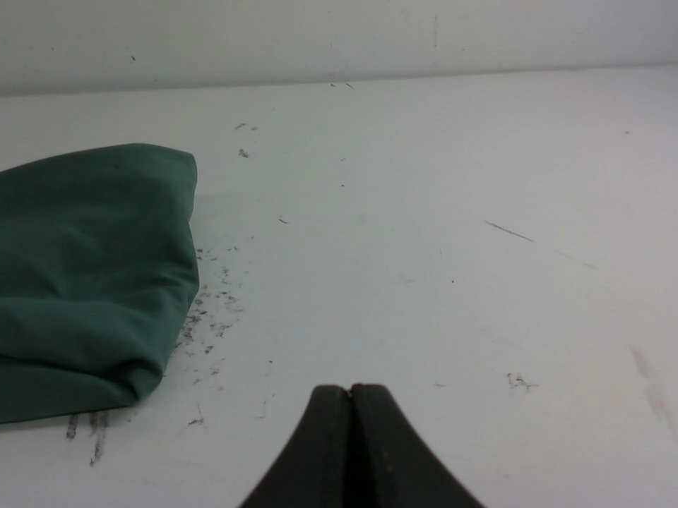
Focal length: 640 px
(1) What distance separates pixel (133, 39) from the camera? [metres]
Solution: 0.717
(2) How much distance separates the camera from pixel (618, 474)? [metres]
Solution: 0.279
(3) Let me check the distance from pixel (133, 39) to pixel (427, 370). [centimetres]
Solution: 55.9
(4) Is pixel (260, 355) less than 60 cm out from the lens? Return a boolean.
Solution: True
